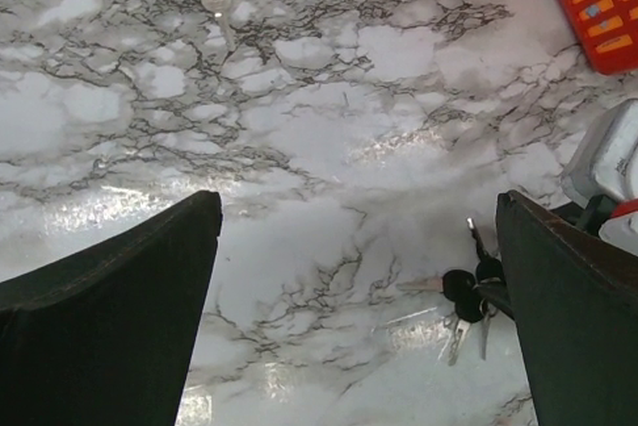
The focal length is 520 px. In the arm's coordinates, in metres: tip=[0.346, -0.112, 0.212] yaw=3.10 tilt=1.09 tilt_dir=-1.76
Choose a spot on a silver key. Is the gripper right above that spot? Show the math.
Silver key: at (215, 3)
Where the gripper would land: (289, 222)
Error right in the picture: about -0.053 m
Error up in the picture: about 0.143 m
Picture right, in the arm's axes = (cos(yaw), sin(yaw)) = (cos(3.10), sin(3.10)) = (-0.999, 0.042)
Picture up, in the arm's axes = (-sin(yaw), cos(yaw)) = (-0.042, -0.999)
Move = error right * picture right + error up * picture up = -0.053 * (-0.999, 0.042) + 0.143 * (-0.042, -0.999) = (0.047, -0.145) m
Goal = tip + move = (0.346, -0.112) + (0.047, -0.145) = (0.393, -0.257) m
Length of the move = sqrt(0.047^2 + (-0.145)^2) = 0.152 m
Lined up (within 0.02 m)? 0.152 >= 0.02, so no
